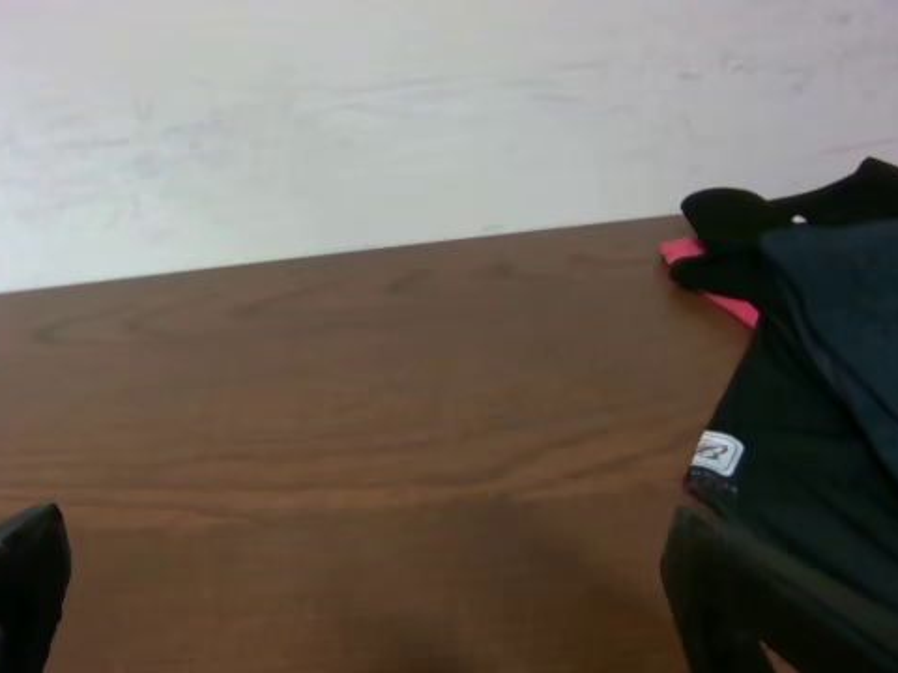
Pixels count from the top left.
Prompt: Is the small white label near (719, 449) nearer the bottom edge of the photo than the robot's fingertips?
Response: no

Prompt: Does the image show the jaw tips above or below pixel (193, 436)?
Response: below

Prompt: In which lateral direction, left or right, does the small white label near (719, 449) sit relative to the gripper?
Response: right

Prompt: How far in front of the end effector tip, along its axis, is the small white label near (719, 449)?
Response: 19.3 cm

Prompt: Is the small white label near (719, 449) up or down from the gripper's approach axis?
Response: down

